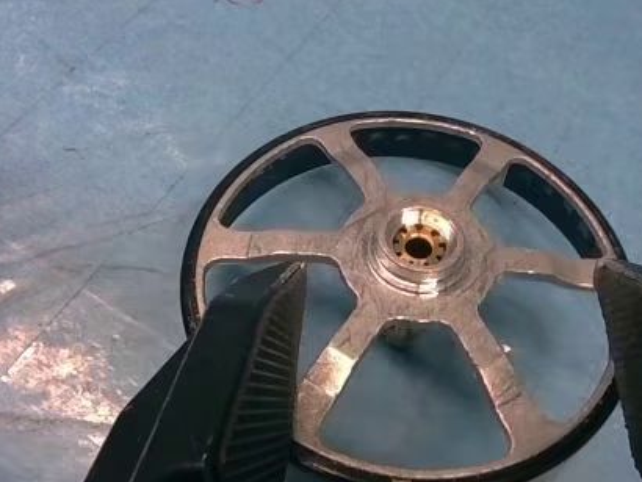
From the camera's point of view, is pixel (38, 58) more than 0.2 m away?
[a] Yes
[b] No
[b]
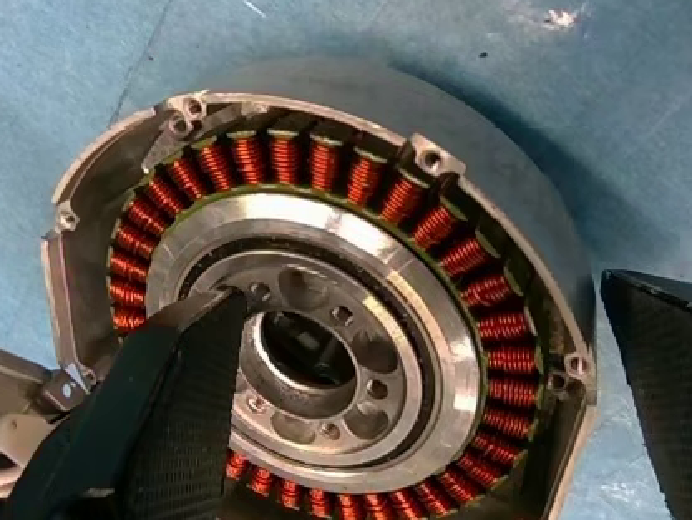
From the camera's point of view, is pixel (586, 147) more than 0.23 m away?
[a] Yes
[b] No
[b]
